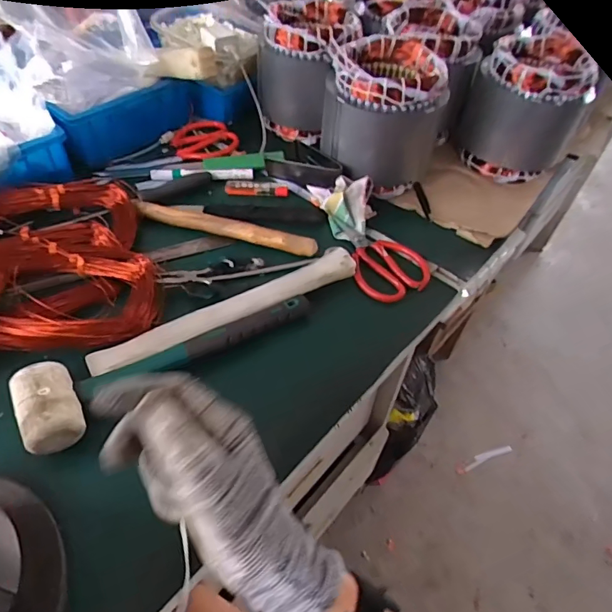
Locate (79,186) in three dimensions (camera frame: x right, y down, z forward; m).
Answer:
(-0.286, -0.150, 0.594)

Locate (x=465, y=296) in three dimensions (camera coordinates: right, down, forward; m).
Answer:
(0.314, -0.019, 0.927)

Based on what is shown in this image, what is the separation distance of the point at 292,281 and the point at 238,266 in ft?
0.27

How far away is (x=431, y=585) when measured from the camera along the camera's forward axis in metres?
1.08

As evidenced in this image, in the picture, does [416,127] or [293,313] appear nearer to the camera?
[293,313]

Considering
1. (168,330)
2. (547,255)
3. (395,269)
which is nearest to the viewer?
(168,330)

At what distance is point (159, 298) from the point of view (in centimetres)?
51.2

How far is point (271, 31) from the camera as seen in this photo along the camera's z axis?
2.097 feet

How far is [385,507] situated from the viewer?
111.3 cm

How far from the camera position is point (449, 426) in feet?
4.13

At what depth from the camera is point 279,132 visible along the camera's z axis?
738 millimetres

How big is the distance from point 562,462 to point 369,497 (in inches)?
21.59

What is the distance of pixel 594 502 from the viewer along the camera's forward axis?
3.786ft

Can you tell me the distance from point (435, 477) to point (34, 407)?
3.228 feet

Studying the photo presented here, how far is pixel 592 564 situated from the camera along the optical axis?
3.531ft

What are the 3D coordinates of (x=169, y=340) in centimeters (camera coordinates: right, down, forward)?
(-13.8, 3.5, 47.4)

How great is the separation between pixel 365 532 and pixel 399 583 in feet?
0.44

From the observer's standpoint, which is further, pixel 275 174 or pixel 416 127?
pixel 275 174

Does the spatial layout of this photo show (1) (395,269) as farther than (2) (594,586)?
No

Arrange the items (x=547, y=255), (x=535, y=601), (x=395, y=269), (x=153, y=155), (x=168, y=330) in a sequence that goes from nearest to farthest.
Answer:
(x=168, y=330), (x=395, y=269), (x=153, y=155), (x=535, y=601), (x=547, y=255)

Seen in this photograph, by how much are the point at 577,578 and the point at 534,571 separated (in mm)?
103

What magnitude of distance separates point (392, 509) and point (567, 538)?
1.388 feet

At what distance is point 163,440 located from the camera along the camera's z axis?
247 millimetres
